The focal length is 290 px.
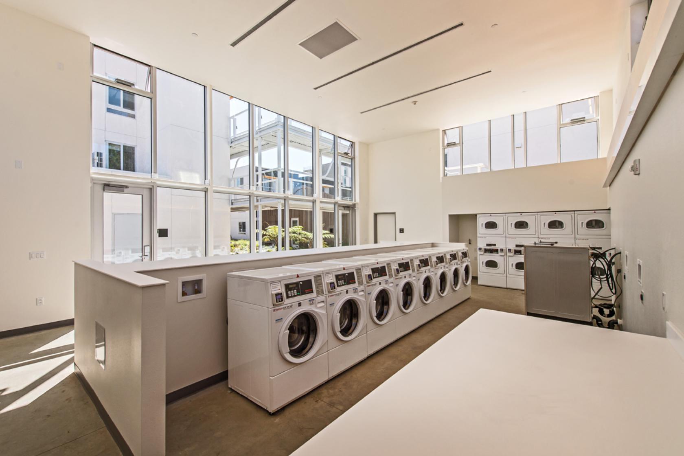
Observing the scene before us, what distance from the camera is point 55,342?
354 centimetres

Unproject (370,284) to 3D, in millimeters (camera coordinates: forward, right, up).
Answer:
(3107, 308, -610)

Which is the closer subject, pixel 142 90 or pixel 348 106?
pixel 142 90

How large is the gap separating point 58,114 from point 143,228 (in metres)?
1.98

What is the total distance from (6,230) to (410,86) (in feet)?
21.7

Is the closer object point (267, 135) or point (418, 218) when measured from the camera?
point (267, 135)

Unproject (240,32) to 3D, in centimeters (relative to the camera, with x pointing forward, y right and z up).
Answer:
(413, -145, 278)

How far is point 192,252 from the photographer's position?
18.7 feet

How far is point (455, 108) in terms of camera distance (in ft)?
22.4

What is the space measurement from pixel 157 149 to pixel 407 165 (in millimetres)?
6506

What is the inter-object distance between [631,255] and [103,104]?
727cm

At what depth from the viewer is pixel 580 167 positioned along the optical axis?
598 cm

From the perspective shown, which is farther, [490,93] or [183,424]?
[490,93]

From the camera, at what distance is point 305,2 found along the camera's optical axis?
3.56m

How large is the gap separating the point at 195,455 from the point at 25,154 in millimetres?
4501

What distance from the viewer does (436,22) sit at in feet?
12.9

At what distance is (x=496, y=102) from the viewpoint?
648 centimetres

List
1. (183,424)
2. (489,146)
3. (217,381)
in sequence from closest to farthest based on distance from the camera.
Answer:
(183,424) < (217,381) < (489,146)

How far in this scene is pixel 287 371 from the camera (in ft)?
7.42

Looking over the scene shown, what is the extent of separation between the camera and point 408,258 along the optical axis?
3799 millimetres

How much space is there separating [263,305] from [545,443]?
1867 millimetres

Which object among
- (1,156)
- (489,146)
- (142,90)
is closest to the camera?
(1,156)

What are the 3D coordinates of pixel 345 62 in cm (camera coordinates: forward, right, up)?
(490, 7, 280)
